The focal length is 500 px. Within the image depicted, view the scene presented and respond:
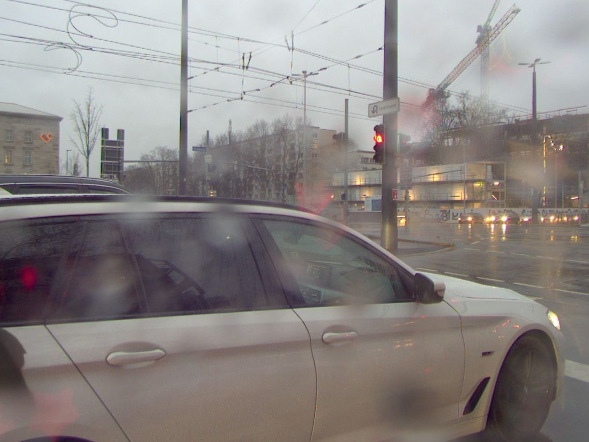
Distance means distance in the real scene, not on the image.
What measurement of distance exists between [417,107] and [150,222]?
1361 cm

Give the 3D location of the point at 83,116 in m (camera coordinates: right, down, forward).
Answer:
(-9.47, -4.49, 21.52)

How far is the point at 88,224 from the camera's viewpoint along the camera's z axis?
200 centimetres

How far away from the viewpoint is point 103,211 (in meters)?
1.98

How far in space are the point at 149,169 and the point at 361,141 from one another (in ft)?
45.1

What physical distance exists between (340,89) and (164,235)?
44.3 ft

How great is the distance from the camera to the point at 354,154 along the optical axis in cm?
1541

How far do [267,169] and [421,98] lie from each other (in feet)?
129

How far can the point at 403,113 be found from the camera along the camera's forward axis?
14.9 meters

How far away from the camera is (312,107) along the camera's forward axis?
15270 mm

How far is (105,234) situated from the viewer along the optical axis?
202 centimetres

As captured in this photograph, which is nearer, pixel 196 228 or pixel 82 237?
pixel 82 237

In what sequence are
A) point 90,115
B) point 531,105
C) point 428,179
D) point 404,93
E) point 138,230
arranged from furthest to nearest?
point 428,179 → point 531,105 → point 90,115 → point 404,93 → point 138,230

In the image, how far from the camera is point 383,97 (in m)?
14.9

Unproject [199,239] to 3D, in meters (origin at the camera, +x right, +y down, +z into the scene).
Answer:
(-0.44, 0.08, 2.29)

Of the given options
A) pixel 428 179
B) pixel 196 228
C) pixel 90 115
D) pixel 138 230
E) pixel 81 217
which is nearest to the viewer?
pixel 81 217

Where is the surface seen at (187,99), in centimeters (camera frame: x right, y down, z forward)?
(-488, -534, 2244)

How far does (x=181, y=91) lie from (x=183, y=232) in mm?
21304

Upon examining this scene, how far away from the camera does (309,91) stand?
15.1 m

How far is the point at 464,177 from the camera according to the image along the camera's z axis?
7785 centimetres

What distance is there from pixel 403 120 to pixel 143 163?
1349 cm

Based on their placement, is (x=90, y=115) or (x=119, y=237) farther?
(x=90, y=115)

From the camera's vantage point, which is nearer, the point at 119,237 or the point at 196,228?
the point at 119,237
